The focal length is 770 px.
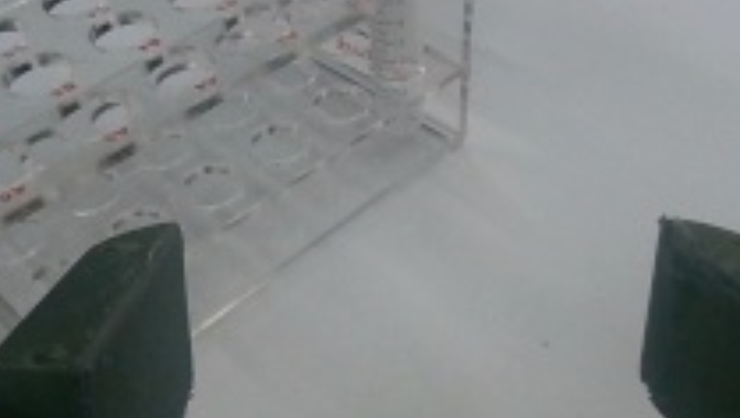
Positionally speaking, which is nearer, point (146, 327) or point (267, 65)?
point (146, 327)

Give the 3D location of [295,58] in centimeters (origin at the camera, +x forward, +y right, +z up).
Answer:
(19.5, -1.8, 3.7)

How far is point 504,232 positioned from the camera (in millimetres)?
235

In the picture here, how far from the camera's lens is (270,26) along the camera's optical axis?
0.199 m

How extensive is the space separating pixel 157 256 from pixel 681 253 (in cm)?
6.2

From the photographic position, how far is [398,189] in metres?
0.251

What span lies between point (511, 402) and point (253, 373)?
0.068 m

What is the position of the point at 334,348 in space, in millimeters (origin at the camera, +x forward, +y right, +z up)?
(208, -10, -38)

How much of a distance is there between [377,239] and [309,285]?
26mm

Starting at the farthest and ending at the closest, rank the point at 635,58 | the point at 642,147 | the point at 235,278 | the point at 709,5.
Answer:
the point at 709,5
the point at 635,58
the point at 642,147
the point at 235,278

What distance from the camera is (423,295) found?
0.720 feet

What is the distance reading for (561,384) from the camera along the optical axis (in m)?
0.195

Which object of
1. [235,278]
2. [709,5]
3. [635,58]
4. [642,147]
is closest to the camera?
[235,278]

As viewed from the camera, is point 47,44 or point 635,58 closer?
point 47,44

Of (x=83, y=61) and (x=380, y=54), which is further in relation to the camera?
(x=380, y=54)

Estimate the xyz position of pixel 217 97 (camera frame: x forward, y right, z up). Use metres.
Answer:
(0.181, -0.035, 0.025)

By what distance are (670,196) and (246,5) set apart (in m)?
0.140

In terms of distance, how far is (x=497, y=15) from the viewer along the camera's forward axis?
12.67 inches

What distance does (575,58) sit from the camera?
29.7cm

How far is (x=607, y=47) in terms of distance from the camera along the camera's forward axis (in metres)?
0.301

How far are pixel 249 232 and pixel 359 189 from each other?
0.042 meters

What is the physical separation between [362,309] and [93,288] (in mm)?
137

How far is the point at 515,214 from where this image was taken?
0.788 ft
